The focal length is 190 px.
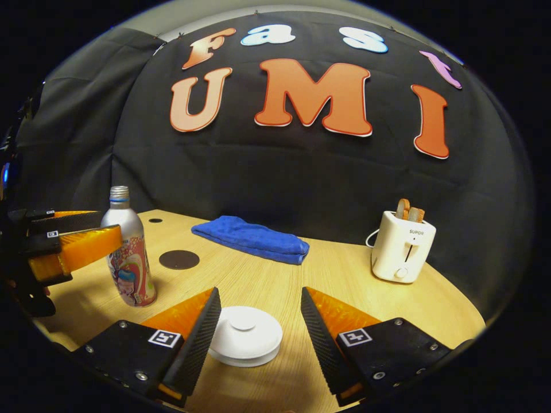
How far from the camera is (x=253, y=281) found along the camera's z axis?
1.145 ft

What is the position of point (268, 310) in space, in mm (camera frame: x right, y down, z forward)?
(-7, 194, 258)

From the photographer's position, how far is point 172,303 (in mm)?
227

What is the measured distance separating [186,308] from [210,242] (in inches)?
17.07

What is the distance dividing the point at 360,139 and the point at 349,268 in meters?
0.42

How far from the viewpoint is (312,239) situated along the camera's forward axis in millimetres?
647

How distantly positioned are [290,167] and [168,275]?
0.49 meters

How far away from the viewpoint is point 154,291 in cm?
22.0

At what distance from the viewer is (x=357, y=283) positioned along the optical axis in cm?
36.6

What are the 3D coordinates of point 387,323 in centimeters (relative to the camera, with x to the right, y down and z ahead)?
(6.4, 7.1, 6.6)

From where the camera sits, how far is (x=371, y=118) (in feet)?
1.46

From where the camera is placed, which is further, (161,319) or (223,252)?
(223,252)

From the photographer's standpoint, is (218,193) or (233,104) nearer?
(233,104)

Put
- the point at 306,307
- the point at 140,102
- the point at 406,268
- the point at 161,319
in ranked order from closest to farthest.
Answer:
the point at 161,319 → the point at 306,307 → the point at 406,268 → the point at 140,102

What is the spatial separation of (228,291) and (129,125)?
1.03 metres

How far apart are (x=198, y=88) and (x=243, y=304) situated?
853mm

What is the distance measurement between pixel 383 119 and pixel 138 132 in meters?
1.06

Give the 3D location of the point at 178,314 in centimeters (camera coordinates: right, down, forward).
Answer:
(-6.7, 8.6, 9.5)

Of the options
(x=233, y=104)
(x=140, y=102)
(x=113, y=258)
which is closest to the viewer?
(x=113, y=258)

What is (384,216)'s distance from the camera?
1.535ft

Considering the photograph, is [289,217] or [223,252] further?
[289,217]

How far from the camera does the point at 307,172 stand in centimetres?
57.5

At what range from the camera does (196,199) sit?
0.70 metres
